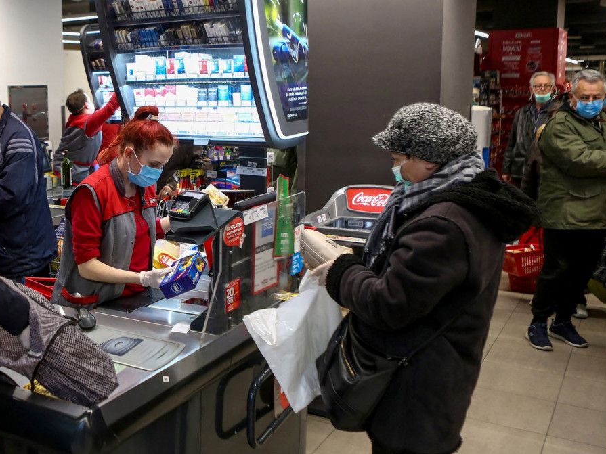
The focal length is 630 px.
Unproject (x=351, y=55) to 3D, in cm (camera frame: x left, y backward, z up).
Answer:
(-29, -378, 102)

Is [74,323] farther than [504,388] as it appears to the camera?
No

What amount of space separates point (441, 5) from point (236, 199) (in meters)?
1.59

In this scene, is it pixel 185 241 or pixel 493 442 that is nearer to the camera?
pixel 185 241

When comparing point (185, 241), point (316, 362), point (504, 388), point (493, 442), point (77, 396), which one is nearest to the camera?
point (77, 396)

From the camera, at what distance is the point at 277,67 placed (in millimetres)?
4055

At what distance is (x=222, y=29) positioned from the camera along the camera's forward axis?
4121mm

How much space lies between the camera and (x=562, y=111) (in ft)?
13.6

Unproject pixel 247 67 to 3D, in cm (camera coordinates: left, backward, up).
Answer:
(35, -405, 102)

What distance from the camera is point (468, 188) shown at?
169cm

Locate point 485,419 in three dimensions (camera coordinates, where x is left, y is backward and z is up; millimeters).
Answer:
(-1009, -3499, -1065)

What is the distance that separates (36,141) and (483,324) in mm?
2644

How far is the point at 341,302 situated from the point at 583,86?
298 centimetres

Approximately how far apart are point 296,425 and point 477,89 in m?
6.96

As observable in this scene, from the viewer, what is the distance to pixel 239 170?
4.28m

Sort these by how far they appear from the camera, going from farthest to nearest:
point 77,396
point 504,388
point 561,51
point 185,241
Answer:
1. point 561,51
2. point 504,388
3. point 185,241
4. point 77,396

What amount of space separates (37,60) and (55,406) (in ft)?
20.8

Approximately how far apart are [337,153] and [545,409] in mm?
1936

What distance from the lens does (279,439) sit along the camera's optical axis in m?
2.61

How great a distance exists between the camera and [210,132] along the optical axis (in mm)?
4477

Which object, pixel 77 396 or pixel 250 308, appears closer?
pixel 77 396

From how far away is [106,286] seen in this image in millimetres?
2399

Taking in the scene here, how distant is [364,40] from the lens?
372 centimetres
